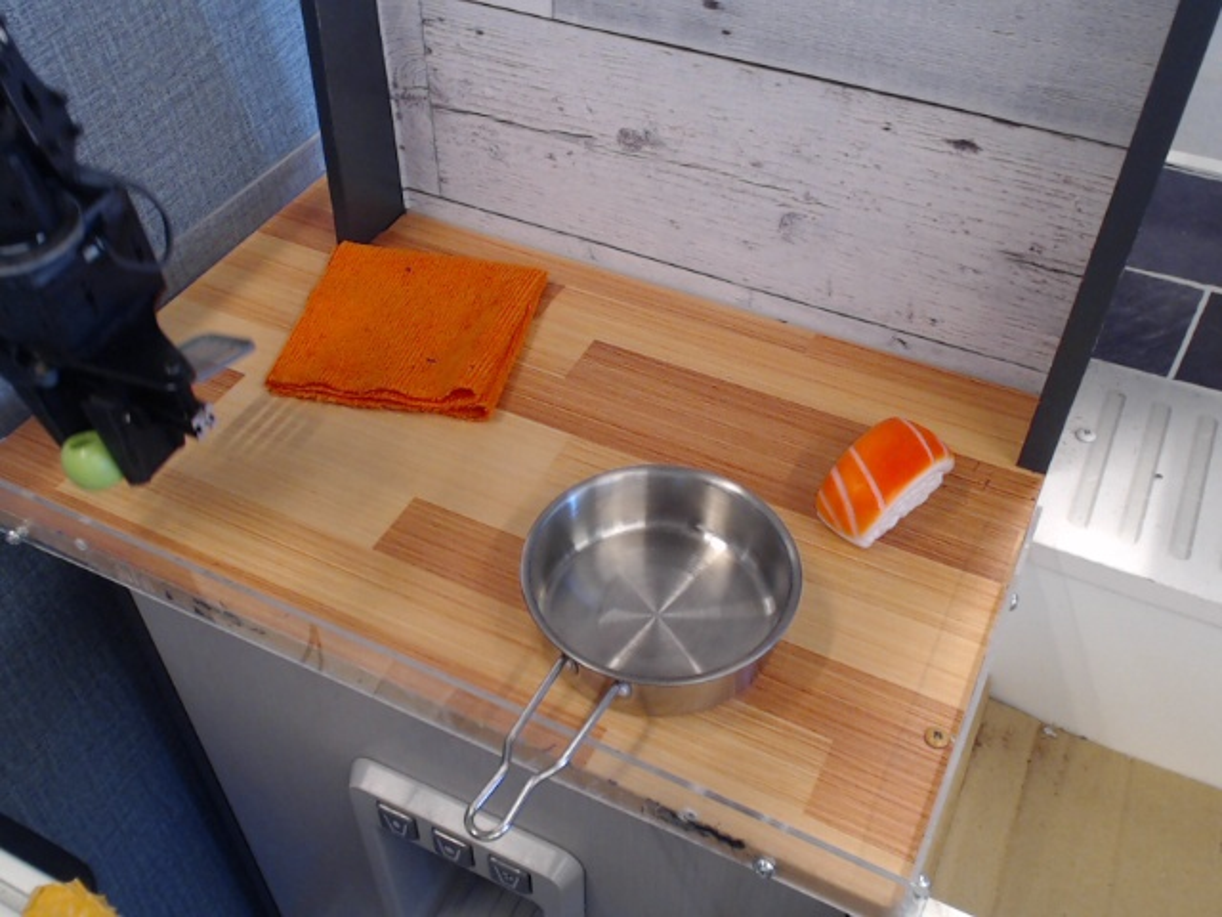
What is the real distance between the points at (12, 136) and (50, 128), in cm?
1.4
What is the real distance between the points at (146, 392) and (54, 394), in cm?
4.3
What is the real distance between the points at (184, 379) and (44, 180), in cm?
7.2
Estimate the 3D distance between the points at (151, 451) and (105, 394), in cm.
3.9
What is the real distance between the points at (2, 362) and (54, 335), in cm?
4.7
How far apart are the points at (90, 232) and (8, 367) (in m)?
0.070
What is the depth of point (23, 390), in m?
0.412
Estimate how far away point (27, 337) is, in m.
0.385
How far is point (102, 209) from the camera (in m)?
0.370
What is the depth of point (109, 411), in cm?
39.3
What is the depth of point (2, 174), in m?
0.331
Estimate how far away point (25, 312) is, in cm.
37.1
